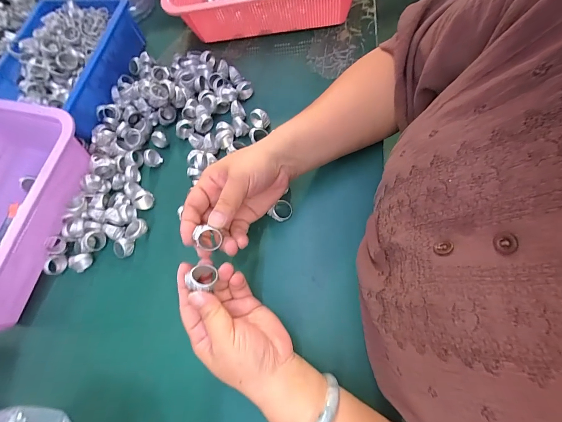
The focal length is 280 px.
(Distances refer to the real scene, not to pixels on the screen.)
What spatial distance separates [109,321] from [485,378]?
38.4 cm

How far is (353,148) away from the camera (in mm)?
335

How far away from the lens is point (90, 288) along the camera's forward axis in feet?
1.19

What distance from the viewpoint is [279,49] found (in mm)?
452

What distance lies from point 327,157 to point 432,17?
0.17 m

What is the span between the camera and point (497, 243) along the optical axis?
0.17 metres

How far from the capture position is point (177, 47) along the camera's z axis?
0.49 meters

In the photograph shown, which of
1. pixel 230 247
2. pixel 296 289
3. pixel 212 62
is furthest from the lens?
pixel 212 62

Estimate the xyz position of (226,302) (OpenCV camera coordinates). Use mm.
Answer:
(-53, 88, 271)

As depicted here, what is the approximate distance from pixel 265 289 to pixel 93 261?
233 mm

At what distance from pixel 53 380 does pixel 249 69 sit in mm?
487

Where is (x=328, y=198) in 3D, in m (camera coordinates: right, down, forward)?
(0.059, -0.015, 0.351)

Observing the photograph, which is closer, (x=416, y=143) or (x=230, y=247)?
(x=416, y=143)

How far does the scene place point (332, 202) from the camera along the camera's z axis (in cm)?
34.9

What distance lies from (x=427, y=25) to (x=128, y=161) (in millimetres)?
396

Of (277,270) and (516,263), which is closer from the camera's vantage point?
(516,263)

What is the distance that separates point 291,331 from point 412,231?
0.542 ft

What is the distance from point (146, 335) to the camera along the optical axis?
34.0 cm

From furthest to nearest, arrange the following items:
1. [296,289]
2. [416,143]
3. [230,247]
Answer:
[296,289] > [230,247] > [416,143]

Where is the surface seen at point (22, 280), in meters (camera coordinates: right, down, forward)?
(-0.314, 0.084, 0.342)

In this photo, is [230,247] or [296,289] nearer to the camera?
[230,247]

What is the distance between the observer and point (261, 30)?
44.6 cm

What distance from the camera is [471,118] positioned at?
196 mm
